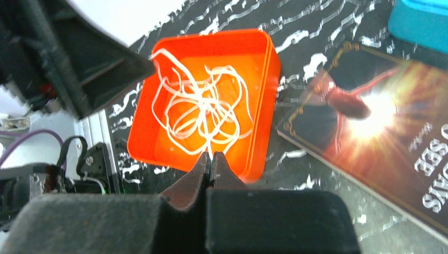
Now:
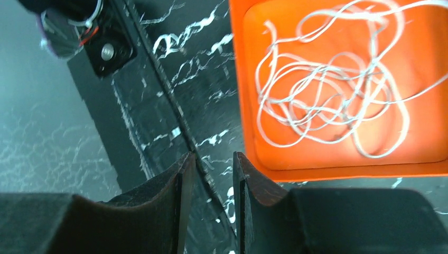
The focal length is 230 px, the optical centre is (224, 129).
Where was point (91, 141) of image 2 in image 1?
out of view
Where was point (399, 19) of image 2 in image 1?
out of view
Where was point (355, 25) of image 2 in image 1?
out of view
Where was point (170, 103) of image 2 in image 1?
out of view
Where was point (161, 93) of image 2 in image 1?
out of view
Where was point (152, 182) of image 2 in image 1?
on the gripper
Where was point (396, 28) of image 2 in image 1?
out of view
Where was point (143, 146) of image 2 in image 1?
out of view
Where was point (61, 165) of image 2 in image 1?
out of view
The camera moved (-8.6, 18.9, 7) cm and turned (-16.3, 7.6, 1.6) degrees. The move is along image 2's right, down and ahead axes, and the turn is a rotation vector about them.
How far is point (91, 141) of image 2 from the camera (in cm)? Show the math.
In image 1: out of view, so can't triangulate
Estimated depth: about 32.9 cm
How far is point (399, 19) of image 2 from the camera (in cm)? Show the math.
In image 1: out of view, so can't triangulate
Estimated depth: about 21.2 cm
